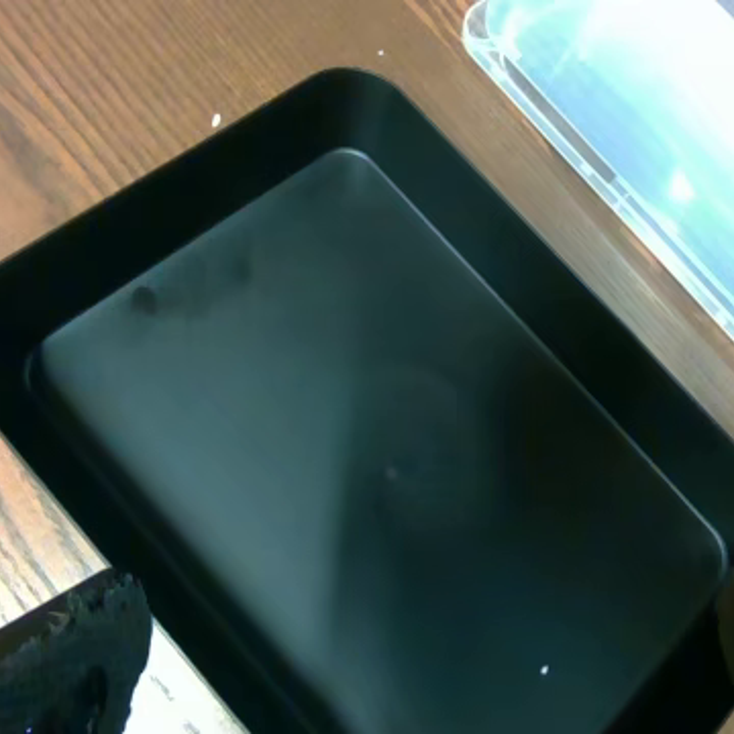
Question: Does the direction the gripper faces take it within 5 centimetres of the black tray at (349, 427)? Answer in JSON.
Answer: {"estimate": false}

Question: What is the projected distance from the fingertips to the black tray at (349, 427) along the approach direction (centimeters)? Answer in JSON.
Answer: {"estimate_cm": 15.0}

